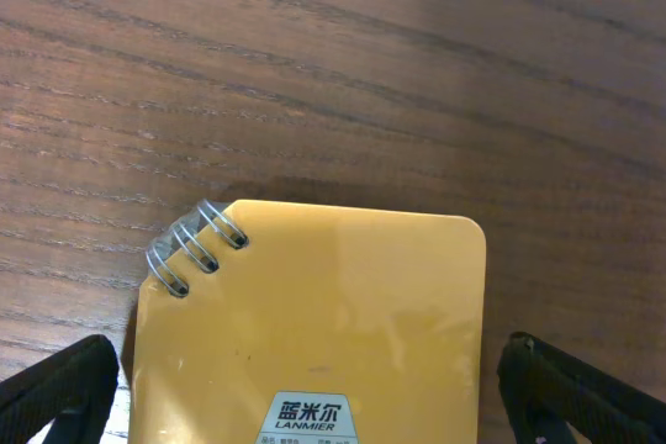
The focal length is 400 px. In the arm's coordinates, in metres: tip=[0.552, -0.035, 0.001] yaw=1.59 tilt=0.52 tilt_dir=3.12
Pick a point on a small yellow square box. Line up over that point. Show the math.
Small yellow square box: at (318, 333)
Where the gripper would land: (301, 367)
Gap right in the picture ≈ 0.004 m
Gap up in the picture ≈ 0.009 m
Picture right, in the arm's axes = (cos(yaw), sin(yaw)) = (cos(1.59), sin(1.59)) = (-0.019, 1.000)
Picture up, in the arm's axes = (-sin(yaw), cos(yaw)) = (-1.000, -0.019)
Move = gap right * picture right + gap up * picture up = 0.004 * (-0.019, 1.000) + 0.009 * (-1.000, -0.019) = (-0.009, 0.004) m
Target = tip + move = (0.552, -0.035) + (-0.009, 0.004) = (0.543, -0.031) m
Length of the move = sqrt((-0.009)^2 + 0.004^2) = 0.010 m
Lined up to begin with (within 0.02 m)? 0.010 < 0.02, so yes
